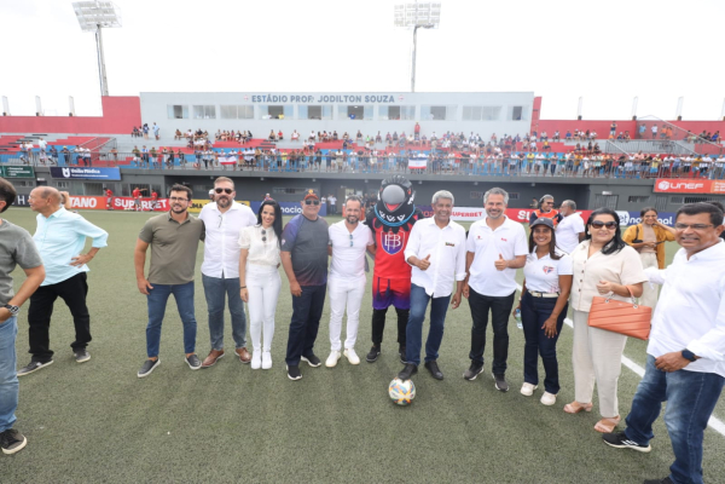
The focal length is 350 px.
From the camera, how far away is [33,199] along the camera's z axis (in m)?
3.74

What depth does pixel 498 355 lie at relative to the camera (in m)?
3.89

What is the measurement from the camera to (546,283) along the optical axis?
3.51 m

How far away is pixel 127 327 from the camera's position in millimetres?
5285

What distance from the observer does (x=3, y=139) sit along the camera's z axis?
33062mm

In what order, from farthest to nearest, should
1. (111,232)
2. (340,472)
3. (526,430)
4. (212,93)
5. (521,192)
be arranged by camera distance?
(212,93) → (521,192) → (111,232) → (526,430) → (340,472)

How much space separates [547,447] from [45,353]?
5.39m

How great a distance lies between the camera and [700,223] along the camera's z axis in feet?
7.56

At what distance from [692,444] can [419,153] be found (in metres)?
25.7

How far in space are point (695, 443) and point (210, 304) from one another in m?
4.44

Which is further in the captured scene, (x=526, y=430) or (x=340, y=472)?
(x=526, y=430)

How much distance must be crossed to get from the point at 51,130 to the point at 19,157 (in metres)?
11.6

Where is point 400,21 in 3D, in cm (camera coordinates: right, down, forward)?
(406, -2350, 3781)

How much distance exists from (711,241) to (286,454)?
11.2ft

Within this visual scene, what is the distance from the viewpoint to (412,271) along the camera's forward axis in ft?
13.5

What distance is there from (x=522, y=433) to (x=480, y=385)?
804 millimetres

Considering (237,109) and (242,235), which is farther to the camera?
(237,109)

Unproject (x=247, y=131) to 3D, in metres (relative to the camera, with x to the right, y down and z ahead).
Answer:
(-10.26, -9.83, 31.53)

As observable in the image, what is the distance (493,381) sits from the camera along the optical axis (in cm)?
402

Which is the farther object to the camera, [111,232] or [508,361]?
[111,232]

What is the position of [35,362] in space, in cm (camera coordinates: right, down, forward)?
(-374, 138, 406)

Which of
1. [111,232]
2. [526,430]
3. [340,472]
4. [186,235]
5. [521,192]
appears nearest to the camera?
[340,472]

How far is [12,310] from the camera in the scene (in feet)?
8.55
